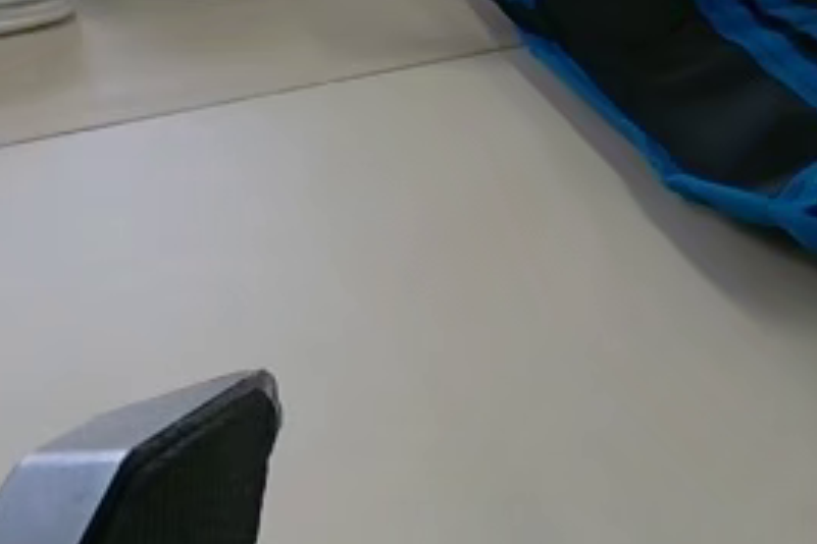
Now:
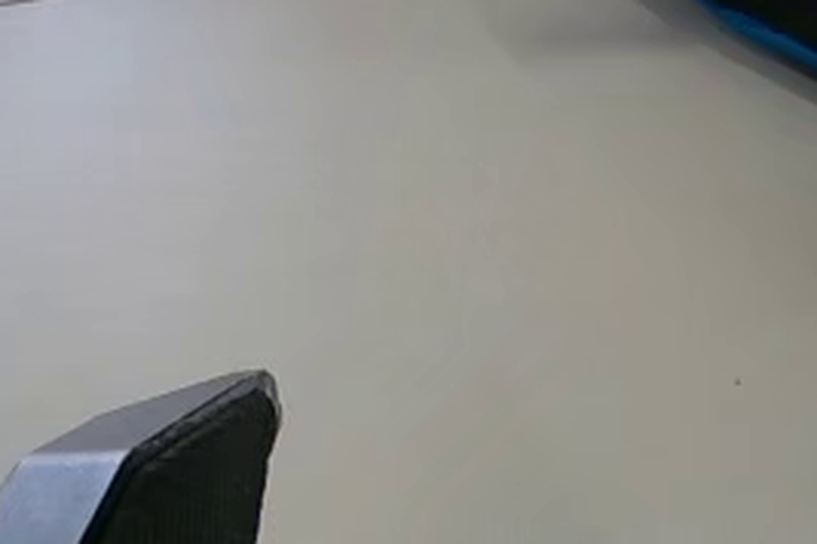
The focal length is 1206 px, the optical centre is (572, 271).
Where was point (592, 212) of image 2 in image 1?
[647, 334]
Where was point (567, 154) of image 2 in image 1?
[620, 273]
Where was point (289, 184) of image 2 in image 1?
[345, 315]
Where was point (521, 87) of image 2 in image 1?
[571, 203]
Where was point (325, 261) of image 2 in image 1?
[384, 395]
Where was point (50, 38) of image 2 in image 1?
[106, 167]
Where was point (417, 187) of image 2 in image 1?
[472, 314]
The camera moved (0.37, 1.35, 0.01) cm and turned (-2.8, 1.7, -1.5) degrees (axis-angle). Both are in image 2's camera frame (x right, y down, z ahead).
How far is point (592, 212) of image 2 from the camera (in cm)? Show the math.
Match in image 1: (647, 334)
Lens distortion: small
With the camera's turn undone = (647, 334) rotated by (2.8, -1.7, 1.5) degrees = (610, 276)
Disparity in y = 276 - 212 = 64 px
Pixels from centre = 276 - 271 = 5 px
Depth = (focal length * move down - pixels from centre * move ahead) / disparity = (1206 * 1.35 - 5 * 0.01) / 64 = (1628.1 - 0.05) / 64 = 1628.05 / 64 = 25.4 cm
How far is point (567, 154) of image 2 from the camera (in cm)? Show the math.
Match in image 1: (620, 273)
Lens distortion: small
With the camera's turn undone = (620, 273) rotated by (2.8, -1.7, 1.5) degrees = (585, 215)
Disparity in y = 215 - 154 = 61 px
Pixels from centre = 215 - 271 = -56 px
Depth = (focal length * move down - pixels from centre * move ahead) / disparity = (1206 * 1.35 - (-56) * 0.01) / 61 = (1628.1 - (-0.56)) / 61 = 1628.66 / 61 = 26.7 cm
